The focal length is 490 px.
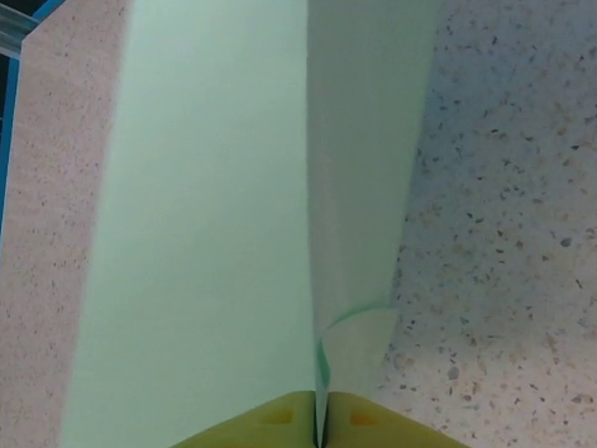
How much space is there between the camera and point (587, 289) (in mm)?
159

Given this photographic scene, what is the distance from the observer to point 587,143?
0.548ft

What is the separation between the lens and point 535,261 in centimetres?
17.1

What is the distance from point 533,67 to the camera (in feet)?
0.603

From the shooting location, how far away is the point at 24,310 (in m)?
0.434

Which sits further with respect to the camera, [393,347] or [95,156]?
[95,156]

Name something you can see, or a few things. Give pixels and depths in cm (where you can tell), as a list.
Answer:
- sheet [196, 265]
- speckled bench [569, 189]: 16.8 cm

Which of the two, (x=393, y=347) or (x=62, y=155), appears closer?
(x=393, y=347)

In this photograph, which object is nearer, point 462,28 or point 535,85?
point 535,85

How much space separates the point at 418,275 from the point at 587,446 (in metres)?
0.082

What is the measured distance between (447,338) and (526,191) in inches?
2.47

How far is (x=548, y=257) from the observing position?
16.9cm

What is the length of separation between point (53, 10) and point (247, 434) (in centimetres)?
55.5

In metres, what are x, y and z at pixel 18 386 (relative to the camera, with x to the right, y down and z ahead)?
(-0.236, 0.137, 0.416)

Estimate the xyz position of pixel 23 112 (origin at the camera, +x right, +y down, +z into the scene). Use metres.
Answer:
(-0.282, -0.115, 0.515)

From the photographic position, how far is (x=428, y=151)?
20.7cm

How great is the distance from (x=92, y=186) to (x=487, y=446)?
0.335 meters

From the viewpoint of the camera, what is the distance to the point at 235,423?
7.7 centimetres
